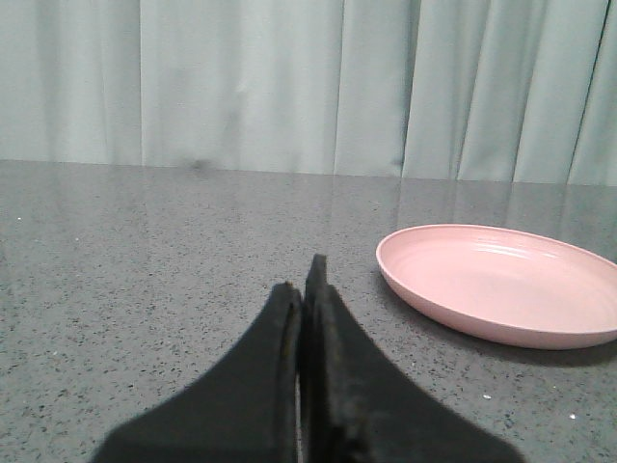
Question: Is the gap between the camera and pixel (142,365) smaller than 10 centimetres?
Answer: no

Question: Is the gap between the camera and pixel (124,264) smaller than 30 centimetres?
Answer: no

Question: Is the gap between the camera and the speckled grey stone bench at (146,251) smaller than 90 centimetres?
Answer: yes

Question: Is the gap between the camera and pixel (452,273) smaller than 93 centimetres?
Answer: yes

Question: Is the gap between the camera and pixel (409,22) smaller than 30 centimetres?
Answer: no

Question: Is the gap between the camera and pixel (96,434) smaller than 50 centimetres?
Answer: yes

